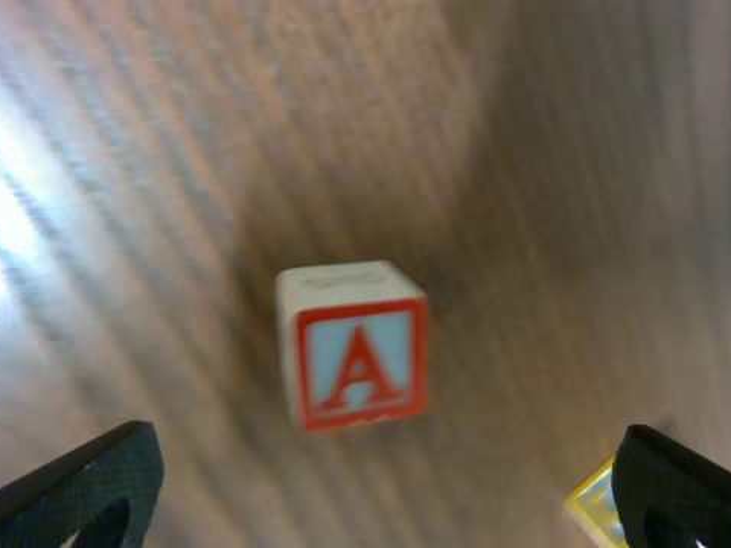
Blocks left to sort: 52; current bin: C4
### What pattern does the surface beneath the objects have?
Streaky wood grain

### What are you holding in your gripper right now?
Nothing

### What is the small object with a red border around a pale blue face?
It is a toy alphabet block with a red letter A on it.

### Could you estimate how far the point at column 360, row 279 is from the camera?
12.3 centimetres

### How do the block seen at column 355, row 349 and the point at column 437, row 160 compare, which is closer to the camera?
the block seen at column 355, row 349

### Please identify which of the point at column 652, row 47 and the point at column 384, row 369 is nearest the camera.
the point at column 384, row 369

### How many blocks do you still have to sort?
I still have 52 blocks left to sort.

